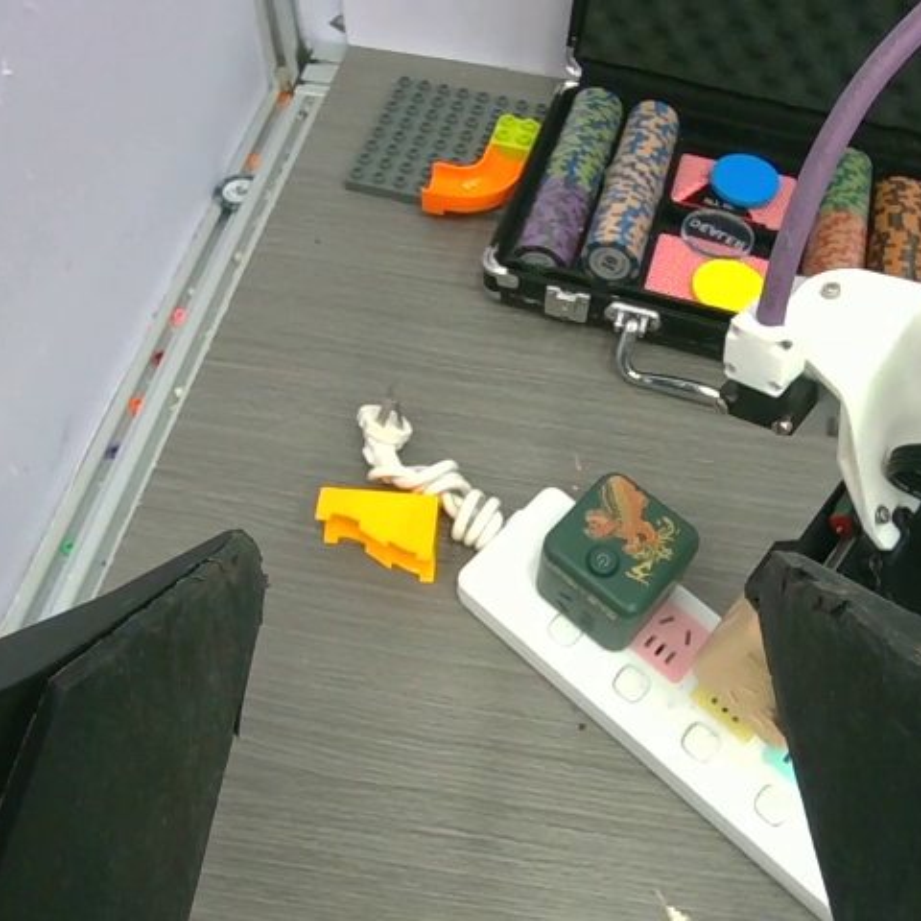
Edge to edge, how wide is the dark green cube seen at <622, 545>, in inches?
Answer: I'd put it at 2.3 in.
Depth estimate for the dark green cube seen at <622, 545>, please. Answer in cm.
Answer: Estimated at 37.8 cm.
